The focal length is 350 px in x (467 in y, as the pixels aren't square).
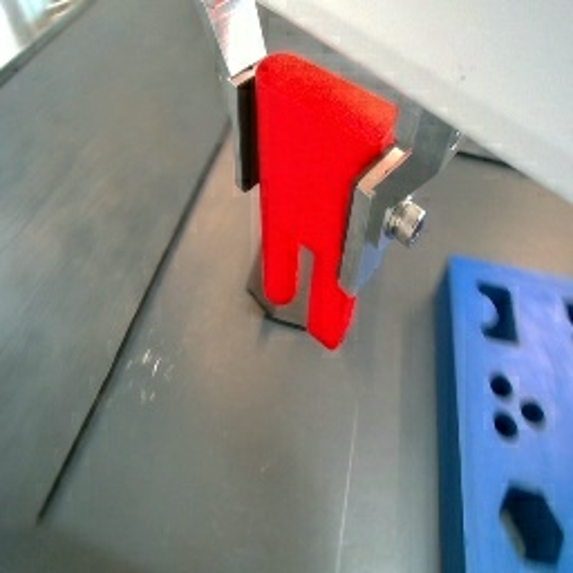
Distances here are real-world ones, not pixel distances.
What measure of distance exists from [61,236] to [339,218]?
1.069 ft

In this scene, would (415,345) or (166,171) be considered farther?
(166,171)

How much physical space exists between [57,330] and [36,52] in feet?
0.747

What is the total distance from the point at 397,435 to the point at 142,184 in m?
0.353

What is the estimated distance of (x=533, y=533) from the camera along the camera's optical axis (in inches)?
10.65

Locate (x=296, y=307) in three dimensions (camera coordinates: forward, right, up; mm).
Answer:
(389, 18, -16)

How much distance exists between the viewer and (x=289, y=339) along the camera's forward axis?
0.380m

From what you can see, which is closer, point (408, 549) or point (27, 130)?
point (408, 549)

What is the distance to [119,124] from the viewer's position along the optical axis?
0.415 m

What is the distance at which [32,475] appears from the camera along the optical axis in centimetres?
29.8

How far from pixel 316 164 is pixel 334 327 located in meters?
0.067

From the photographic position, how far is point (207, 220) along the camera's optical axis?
464 millimetres

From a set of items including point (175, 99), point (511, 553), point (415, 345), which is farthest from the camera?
point (175, 99)

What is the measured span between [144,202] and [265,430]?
0.814ft

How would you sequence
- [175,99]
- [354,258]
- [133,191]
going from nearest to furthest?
1. [354,258]
2. [133,191]
3. [175,99]

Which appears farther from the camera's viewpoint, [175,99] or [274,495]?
[175,99]

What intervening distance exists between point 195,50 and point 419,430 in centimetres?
49.2

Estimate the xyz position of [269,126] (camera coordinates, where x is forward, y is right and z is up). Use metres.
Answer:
(0.127, -0.004, 0.044)

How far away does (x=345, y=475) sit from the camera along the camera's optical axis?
1.032 ft

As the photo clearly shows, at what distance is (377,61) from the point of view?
3.19 inches

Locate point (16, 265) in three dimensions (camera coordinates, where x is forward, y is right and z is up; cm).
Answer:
(31.9, -24.2, 1.6)

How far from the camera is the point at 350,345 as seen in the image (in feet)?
1.230

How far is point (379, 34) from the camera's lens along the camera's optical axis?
78mm
